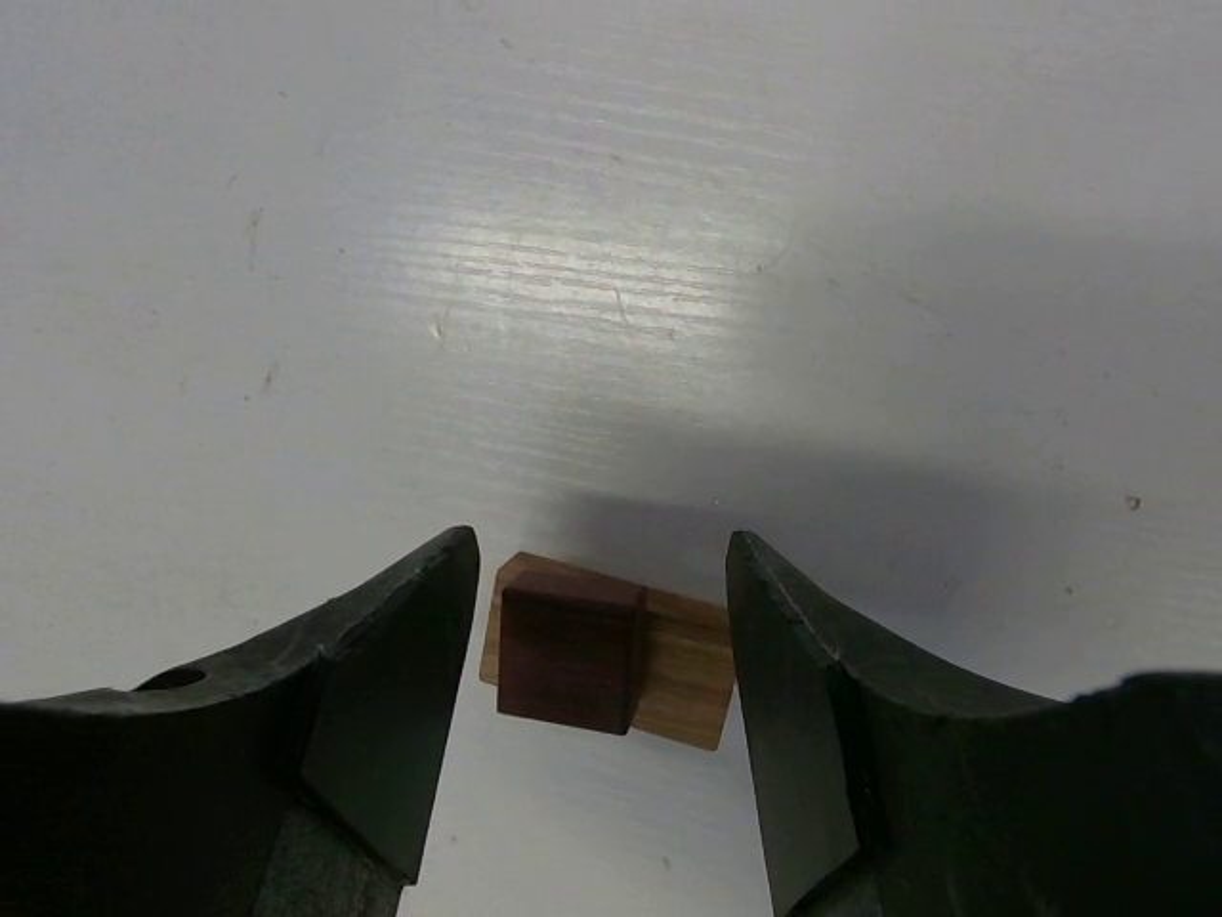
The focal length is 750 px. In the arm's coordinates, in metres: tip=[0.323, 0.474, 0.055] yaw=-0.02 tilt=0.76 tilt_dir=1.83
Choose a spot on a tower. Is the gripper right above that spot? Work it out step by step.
Tower: pixel (602, 650)
Going straight down, the gripper lands at: (638, 513)
Offset right in the picture ≈ -0.002 m
Offset up in the picture ≈ -0.024 m
Picture right, in the arm's axes = (cos(yaw), sin(yaw)) = (cos(-0.02), sin(-0.02)) = (1.000, -0.020)
Picture up, in the arm's axes = (-sin(yaw), cos(yaw)) = (0.020, 1.000)
Move = offset right × picture right + offset up × picture up = -0.002 × (1.000, -0.020) + (-0.024) × (0.020, 1.000) = (-0.002, -0.024) m
Goal = tip + move = (0.323, 0.474) + (-0.002, -0.024) = (0.321, 0.450) m
Distance to move = √((-0.002)² + (-0.024)²) = 0.024 m
Lined up (within 0.02 m)? 0.024 ≥ 0.02, so no
